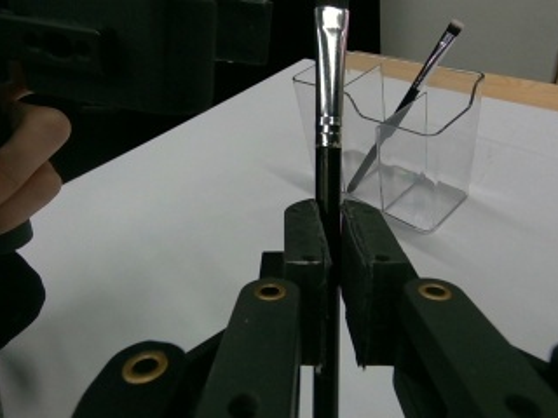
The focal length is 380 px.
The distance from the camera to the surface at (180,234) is 35 centimeters.
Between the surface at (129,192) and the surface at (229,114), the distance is 18 centimeters.
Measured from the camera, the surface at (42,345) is 29 centimeters away.
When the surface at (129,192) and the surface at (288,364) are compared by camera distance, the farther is the surface at (129,192).
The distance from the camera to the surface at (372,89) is 30 centimeters.
